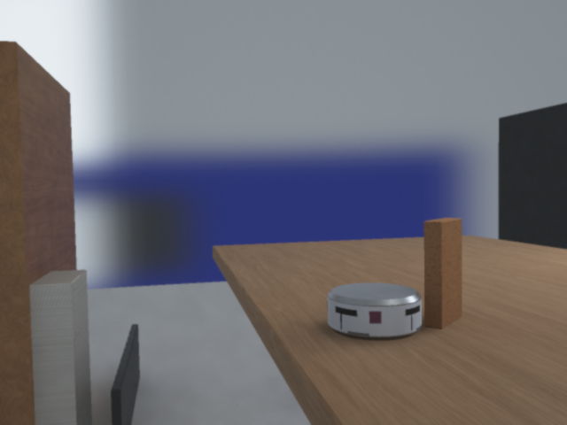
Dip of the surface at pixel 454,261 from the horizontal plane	90 deg
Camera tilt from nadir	87 deg
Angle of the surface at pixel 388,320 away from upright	0 deg
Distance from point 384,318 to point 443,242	93 mm
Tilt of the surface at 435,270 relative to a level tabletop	90 deg
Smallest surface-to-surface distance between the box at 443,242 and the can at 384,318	5 mm
